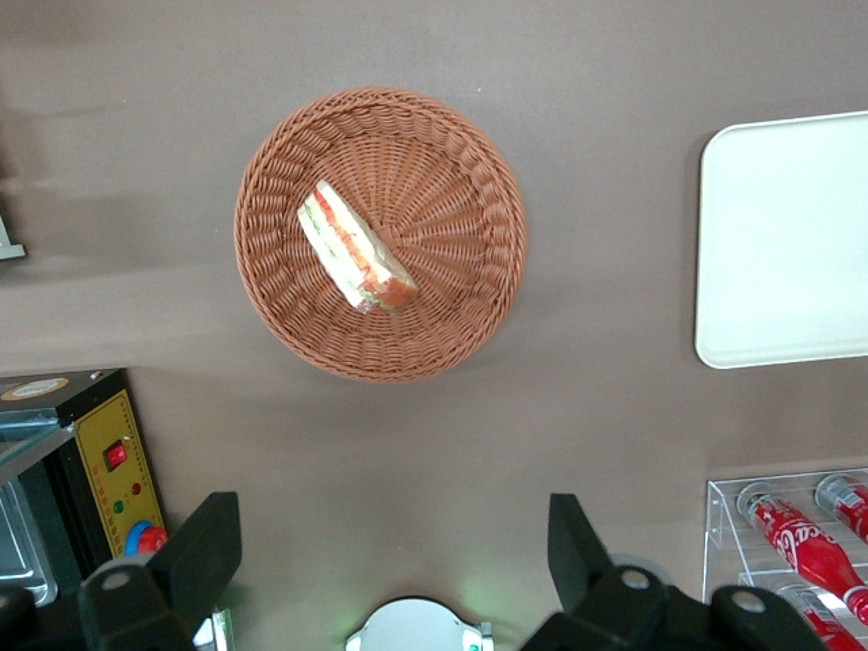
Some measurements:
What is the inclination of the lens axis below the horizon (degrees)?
about 74 deg

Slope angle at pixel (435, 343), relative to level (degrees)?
about 44 deg

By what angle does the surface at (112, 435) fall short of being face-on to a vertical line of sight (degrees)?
about 90 deg

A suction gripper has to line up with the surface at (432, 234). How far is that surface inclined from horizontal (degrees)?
about 1 deg

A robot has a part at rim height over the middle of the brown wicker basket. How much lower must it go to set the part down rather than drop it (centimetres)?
about 4.5 cm

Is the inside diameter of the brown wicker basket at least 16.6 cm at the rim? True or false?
true

